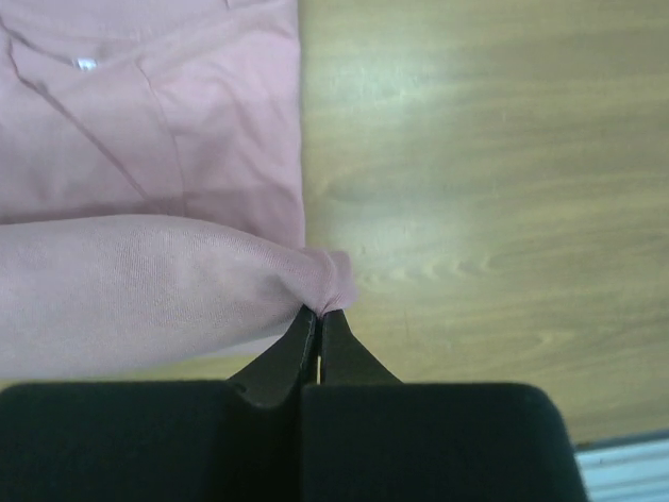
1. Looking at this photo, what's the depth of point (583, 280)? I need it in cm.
~33.4 cm
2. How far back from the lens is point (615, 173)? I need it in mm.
~310 mm
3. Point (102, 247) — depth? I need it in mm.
~155 mm
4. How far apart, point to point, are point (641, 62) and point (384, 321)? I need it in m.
~0.261 m
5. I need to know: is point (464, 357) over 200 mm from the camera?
yep
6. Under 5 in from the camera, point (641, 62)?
nope
